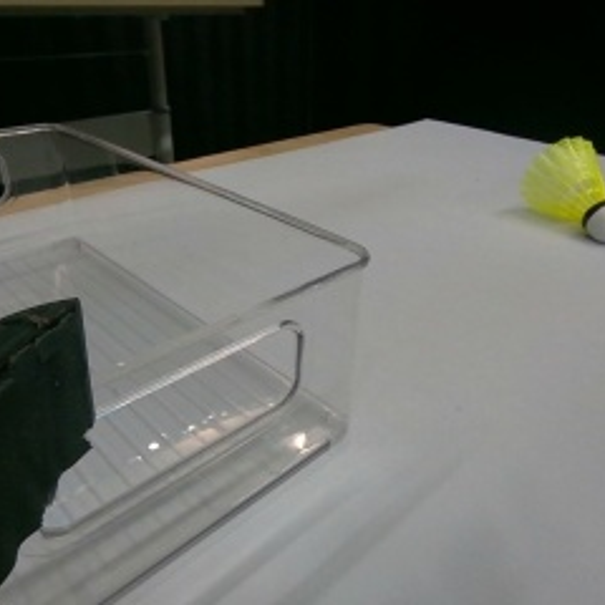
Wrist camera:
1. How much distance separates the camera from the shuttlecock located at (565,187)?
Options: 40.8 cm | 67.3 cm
40.8 cm
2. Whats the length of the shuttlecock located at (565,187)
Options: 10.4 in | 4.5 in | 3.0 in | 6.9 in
3.0 in
